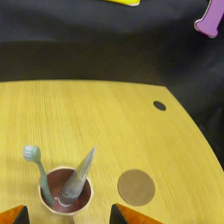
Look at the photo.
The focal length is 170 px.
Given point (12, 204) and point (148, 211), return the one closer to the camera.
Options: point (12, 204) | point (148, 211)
point (12, 204)
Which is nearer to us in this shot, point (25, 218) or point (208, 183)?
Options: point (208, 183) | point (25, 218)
point (25, 218)
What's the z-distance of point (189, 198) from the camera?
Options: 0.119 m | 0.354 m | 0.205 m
0.354 m
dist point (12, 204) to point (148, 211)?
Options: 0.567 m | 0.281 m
0.281 m
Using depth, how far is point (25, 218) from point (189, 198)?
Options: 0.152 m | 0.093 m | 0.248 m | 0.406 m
0.406 m
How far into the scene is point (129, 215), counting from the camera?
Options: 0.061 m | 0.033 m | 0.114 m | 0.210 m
0.114 m
